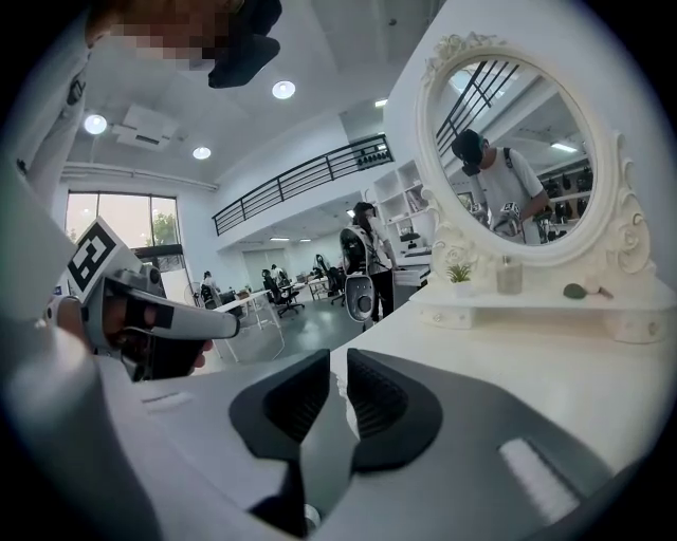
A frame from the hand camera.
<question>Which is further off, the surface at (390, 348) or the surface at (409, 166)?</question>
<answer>the surface at (409, 166)</answer>
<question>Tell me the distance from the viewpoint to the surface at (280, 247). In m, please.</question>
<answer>5.98 meters</answer>
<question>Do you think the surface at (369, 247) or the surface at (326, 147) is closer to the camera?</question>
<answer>the surface at (369, 247)</answer>
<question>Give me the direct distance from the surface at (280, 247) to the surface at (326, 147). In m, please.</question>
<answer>3.86 meters</answer>
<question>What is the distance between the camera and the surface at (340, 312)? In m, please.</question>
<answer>2.99 meters</answer>
